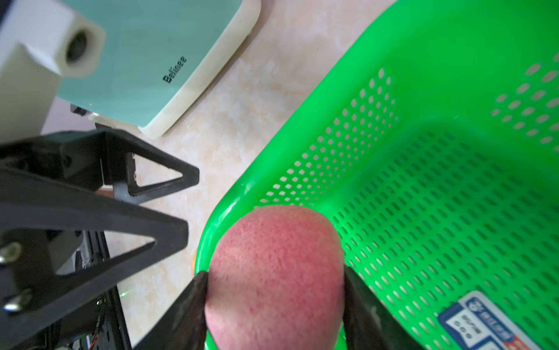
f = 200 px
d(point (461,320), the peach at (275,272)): 6 inches.
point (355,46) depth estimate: 4 inches.
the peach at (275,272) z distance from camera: 3 inches.
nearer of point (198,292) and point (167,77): Point (198,292).
